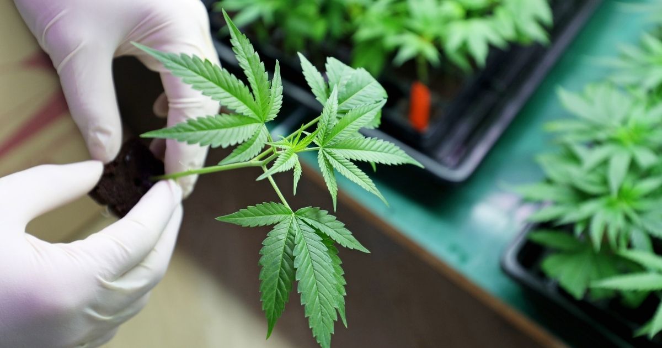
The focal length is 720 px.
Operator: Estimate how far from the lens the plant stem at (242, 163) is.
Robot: The camera sees the plant stem at (242, 163) at a depth of 0.39 m.
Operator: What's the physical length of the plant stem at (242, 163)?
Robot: The physical length of the plant stem at (242, 163) comes to roughly 0.09 m.
